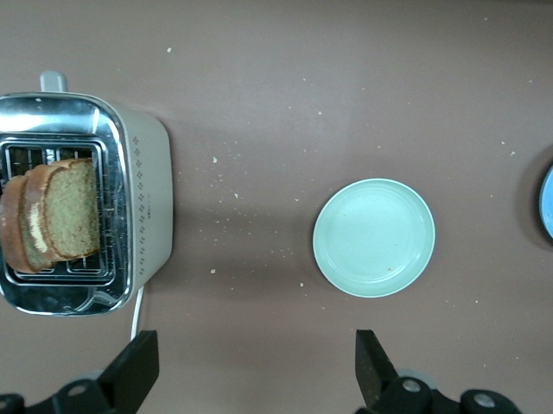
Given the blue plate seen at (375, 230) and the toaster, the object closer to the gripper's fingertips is the toaster.
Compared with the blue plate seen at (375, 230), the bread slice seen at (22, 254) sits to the left in the photo.
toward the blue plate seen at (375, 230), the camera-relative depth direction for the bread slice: farther
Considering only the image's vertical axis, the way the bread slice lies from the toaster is down.
